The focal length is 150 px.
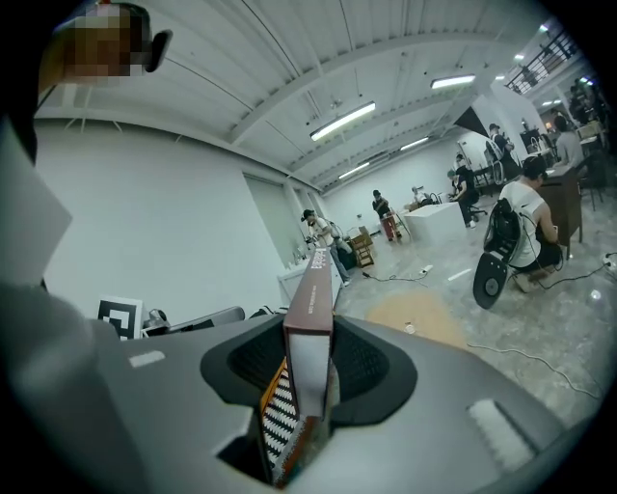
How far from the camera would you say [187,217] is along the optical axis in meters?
1.019

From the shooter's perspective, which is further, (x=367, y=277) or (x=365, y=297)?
(x=367, y=277)

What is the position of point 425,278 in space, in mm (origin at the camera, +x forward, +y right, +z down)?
(1515, 1522, 398)

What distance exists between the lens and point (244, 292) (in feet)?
4.140

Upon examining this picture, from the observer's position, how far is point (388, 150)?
3898 mm

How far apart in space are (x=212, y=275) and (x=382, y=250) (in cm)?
363.7

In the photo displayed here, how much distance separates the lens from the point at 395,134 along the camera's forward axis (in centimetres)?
323.6

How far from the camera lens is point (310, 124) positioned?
82.70 inches

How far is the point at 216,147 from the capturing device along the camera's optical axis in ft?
5.266

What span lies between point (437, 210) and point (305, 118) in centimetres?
280.6

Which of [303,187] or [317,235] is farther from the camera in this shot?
[303,187]

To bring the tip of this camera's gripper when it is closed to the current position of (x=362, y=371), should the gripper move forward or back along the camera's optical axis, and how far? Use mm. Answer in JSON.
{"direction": "back", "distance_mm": 42}

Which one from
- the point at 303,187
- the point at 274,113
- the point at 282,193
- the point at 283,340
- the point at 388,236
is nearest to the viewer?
the point at 283,340

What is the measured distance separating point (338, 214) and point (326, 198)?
0.756 metres

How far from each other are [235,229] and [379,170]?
190.02 inches

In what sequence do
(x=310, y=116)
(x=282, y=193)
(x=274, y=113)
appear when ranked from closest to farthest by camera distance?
1. (x=274, y=113)
2. (x=310, y=116)
3. (x=282, y=193)

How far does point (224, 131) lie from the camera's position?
150.1cm

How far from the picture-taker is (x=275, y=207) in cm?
281.4

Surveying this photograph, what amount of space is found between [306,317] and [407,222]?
4080 mm

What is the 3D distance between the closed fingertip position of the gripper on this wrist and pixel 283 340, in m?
0.021

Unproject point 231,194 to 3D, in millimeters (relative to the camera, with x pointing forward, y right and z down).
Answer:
(1601, -908, -646)

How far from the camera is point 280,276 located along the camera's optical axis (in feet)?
5.829

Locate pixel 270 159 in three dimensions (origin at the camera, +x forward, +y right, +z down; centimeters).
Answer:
(270.3, -74.2, -182.3)

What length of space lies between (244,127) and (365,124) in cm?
256.3

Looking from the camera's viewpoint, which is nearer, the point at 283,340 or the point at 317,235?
the point at 283,340

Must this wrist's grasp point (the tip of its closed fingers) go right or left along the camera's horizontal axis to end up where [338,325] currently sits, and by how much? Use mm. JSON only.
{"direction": "right", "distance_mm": 29}

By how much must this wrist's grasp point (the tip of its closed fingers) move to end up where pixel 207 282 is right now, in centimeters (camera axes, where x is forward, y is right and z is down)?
(89.0, -76.7, 22.3)
